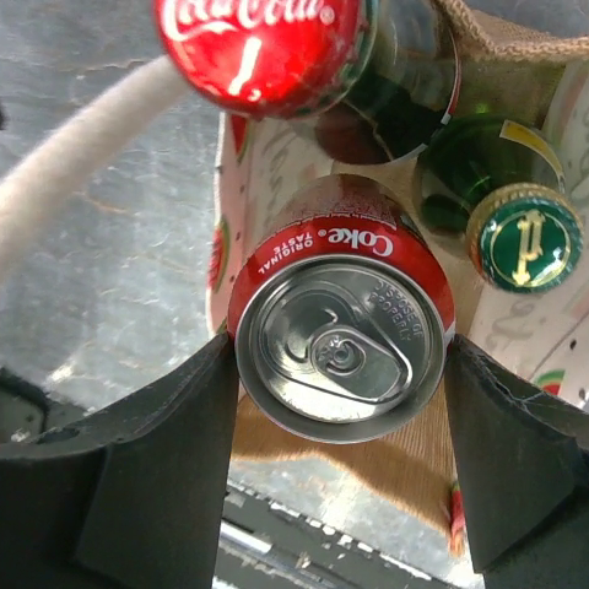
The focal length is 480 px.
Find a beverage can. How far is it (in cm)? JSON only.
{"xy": [342, 324], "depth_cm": 11.8}
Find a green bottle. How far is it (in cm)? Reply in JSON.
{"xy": [485, 205], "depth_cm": 12.0}
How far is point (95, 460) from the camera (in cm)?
6.1
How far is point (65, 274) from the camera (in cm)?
36.5
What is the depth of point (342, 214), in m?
0.123
